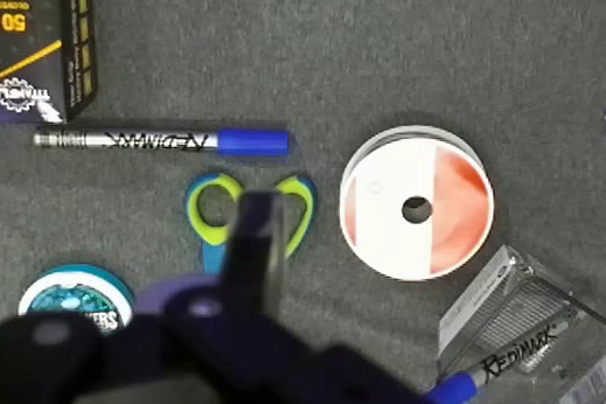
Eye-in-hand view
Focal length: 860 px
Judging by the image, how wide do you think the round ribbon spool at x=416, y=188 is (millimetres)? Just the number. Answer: 101
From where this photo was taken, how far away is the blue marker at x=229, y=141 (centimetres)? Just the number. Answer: 55.2
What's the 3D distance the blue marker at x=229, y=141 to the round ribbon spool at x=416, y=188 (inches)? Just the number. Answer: 4.9
